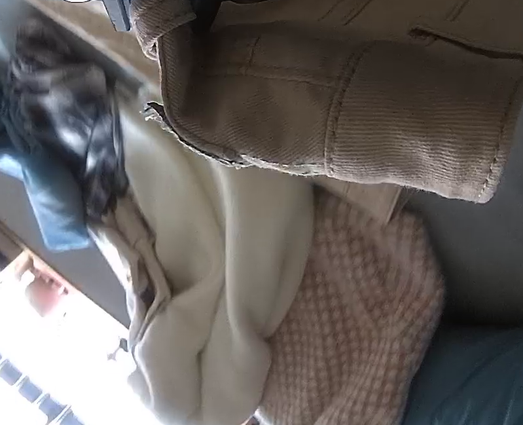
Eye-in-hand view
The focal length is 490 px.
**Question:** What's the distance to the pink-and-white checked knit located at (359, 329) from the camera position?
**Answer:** Around 48.6 cm.

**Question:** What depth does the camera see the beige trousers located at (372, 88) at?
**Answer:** Looks like 10.6 cm.

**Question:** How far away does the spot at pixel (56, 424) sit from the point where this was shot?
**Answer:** The spot at pixel (56, 424) sits about 207.0 cm away.

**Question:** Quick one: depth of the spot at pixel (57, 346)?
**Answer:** Estimated at 216.1 cm.

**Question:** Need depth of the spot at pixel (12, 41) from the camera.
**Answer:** It's roughly 57.8 cm from the lens.

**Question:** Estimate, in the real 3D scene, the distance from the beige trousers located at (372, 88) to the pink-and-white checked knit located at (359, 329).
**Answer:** Just about 41.4 cm.

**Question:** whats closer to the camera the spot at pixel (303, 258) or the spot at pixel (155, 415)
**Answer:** That's the spot at pixel (303, 258).

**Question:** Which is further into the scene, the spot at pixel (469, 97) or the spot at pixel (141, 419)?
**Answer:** The spot at pixel (141, 419) lies farther out.

